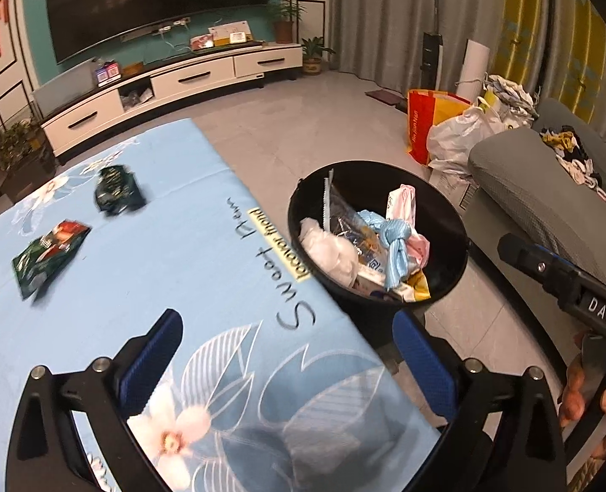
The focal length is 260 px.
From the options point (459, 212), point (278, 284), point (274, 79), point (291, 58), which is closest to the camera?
point (278, 284)

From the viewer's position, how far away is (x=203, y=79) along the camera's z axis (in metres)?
1.434

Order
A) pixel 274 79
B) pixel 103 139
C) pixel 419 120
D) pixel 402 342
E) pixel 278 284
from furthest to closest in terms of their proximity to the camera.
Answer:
pixel 274 79, pixel 103 139, pixel 419 120, pixel 278 284, pixel 402 342

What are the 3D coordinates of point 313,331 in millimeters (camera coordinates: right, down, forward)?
(9, 71, 208)

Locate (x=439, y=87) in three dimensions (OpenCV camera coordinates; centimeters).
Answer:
(99.2, -111.1, 139.7)

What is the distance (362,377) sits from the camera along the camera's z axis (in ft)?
0.602

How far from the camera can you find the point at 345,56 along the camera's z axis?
6.613 ft

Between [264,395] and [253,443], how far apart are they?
0.041 metres

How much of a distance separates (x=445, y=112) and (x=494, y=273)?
702 mm

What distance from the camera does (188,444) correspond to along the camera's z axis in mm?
140

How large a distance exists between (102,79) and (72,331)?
1.786 metres

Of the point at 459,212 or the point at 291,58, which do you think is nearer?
the point at 459,212

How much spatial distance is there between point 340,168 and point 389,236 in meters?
0.127

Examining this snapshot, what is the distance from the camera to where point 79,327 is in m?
0.185

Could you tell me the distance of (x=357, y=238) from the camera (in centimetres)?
30.5

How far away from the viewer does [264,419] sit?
16.1cm

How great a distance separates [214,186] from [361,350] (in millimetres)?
261

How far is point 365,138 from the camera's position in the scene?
123.8cm

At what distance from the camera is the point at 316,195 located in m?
0.335

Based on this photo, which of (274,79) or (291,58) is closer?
(291,58)

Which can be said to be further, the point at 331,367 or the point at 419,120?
the point at 419,120

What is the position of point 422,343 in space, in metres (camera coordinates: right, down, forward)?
(0.045, 0.036, 0.084)

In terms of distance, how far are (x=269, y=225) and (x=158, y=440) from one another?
240 millimetres
